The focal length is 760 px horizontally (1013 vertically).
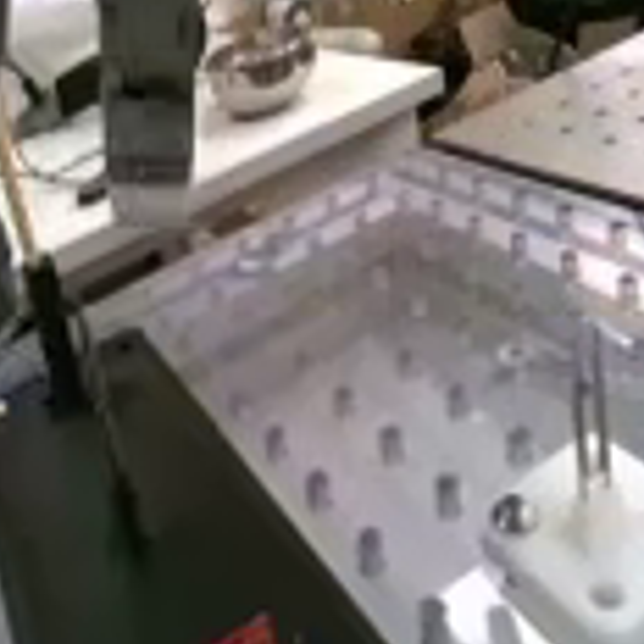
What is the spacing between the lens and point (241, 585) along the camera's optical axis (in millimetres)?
183

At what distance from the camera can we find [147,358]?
27.7 centimetres

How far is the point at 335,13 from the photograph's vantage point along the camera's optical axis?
294.2 centimetres

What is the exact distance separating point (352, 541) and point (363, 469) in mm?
24

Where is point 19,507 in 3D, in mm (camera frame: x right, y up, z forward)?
(-89, -41, 221)

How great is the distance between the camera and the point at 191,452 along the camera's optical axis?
0.748ft

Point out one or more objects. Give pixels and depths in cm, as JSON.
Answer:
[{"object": "slim metal rod", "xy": [602, 413], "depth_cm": 17.6}]

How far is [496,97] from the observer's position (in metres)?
2.26

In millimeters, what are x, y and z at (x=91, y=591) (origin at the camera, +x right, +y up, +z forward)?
(-58, -50, 190)

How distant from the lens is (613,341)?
0.808 ft

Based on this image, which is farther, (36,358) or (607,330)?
(36,358)

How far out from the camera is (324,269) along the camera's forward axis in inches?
12.88

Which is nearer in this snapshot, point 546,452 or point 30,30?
point 546,452

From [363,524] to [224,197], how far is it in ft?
1.62

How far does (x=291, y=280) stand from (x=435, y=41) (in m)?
2.93

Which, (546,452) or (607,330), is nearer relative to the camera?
(546,452)

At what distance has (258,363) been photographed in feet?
0.91

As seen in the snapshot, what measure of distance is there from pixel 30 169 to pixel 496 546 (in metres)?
0.72
